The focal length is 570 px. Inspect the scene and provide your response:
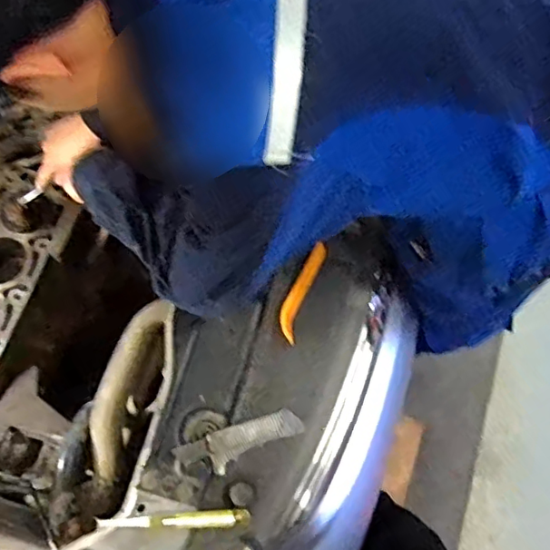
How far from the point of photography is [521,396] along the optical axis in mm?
1492

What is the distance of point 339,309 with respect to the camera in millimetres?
764

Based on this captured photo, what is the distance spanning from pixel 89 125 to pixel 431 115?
1.818 ft

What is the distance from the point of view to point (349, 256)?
774mm

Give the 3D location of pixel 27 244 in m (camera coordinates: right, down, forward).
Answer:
(-0.401, -0.049, 0.914)

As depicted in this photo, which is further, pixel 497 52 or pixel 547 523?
pixel 547 523

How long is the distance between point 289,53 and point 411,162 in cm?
17.4

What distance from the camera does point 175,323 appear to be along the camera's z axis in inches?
27.24

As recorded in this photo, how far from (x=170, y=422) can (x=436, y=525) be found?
3.300 feet

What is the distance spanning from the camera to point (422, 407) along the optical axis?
4.886 ft

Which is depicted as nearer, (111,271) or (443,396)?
(111,271)

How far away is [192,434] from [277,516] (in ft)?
0.468

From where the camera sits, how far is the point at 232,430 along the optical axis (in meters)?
0.661

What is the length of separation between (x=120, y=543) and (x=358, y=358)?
372 millimetres

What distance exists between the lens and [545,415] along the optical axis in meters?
1.472

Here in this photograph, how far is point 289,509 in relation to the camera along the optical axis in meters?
0.692

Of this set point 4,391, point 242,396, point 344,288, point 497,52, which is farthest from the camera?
point 4,391

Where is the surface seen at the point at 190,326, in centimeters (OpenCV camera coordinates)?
(-10.4, 6.3, 69.5)

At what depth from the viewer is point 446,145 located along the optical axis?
0.497 m

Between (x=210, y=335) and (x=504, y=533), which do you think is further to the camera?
(x=504, y=533)

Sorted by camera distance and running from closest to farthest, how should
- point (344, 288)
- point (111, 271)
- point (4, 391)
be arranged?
point (344, 288), point (4, 391), point (111, 271)

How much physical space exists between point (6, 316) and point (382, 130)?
2.166 feet

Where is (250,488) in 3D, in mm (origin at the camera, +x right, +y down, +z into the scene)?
(-28, 242, 642)
